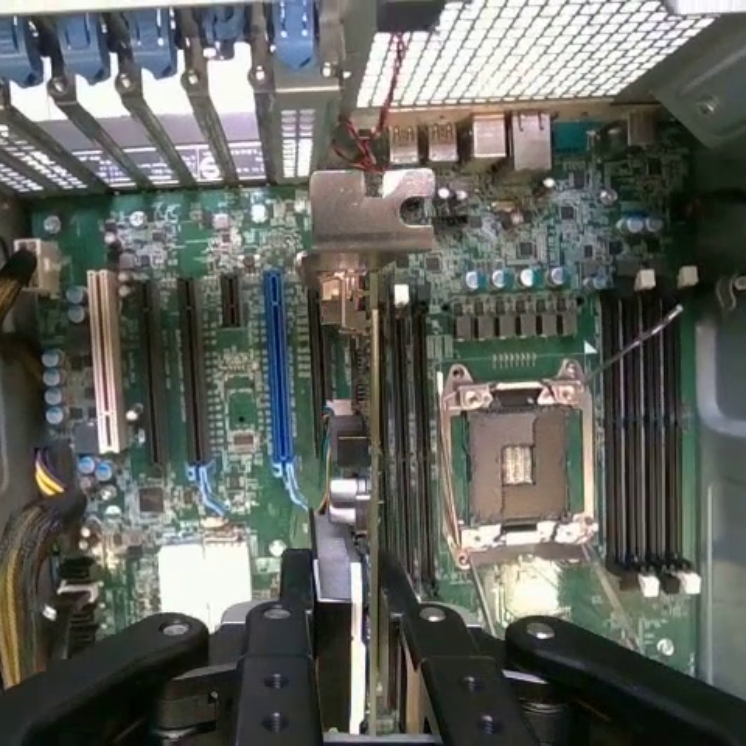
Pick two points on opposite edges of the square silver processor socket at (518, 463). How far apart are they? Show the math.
Physical size ≈ 8.1 cm
Edges: (515, 382), (522, 546)
Apparent size = √((522 - 515)² + (546 - 382)²) = 164 px
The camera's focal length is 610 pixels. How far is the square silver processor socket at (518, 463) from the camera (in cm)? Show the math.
Depth = focal length × physical size / apparent size = 610 × 8.1 / 164 = 30.1 cm
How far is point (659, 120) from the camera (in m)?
0.282
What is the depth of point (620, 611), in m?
0.307
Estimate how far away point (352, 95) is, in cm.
24.0
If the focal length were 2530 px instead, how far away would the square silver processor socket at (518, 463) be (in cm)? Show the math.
Depth = focal length × physical size / apparent size = 2530 × 8.1 / 164 = 125.0 cm
